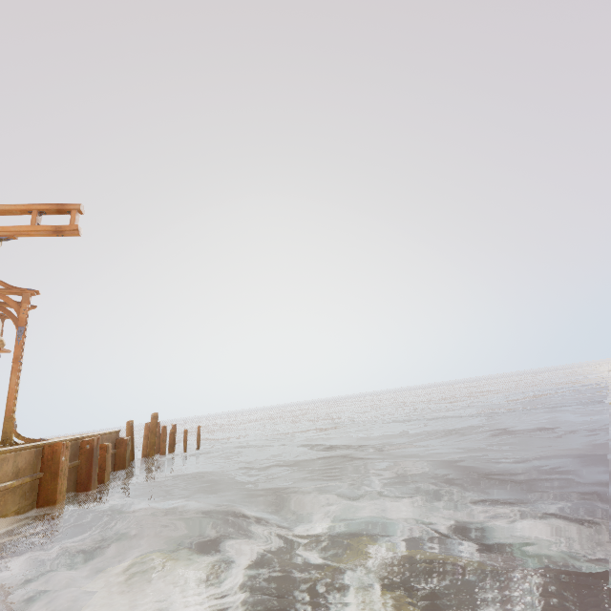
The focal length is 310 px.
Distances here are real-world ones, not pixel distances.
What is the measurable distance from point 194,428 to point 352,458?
6213 centimetres

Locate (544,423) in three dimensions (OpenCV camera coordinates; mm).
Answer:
(11504, 5671, 14695)

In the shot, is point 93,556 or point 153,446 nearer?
point 93,556

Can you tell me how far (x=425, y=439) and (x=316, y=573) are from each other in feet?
40.7

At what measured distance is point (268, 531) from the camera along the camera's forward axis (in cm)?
662

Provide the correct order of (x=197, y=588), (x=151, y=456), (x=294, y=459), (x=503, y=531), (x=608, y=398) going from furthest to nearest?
(x=608, y=398), (x=294, y=459), (x=151, y=456), (x=503, y=531), (x=197, y=588)

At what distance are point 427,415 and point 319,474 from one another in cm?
1766

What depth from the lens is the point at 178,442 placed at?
33719mm

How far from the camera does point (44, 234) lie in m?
8.70

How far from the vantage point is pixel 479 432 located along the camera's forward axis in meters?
14.6

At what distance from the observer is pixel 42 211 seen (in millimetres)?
8906

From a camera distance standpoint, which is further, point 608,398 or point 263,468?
point 608,398

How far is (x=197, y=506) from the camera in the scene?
9141mm

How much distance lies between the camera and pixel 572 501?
601cm

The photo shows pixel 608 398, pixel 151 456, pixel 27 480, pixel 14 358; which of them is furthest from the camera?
pixel 608 398

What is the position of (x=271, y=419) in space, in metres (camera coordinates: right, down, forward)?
(-6.21, 20.90, 55.97)

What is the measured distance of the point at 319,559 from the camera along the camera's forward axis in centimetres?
439

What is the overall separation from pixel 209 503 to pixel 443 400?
40.2 meters

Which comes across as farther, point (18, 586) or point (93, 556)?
point (93, 556)

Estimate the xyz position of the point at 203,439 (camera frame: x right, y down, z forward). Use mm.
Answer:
(-10900, 14379, 32750)

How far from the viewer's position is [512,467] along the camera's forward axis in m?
8.68

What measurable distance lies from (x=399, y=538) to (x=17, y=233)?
12.0 metres

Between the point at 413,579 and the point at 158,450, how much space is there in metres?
13.4
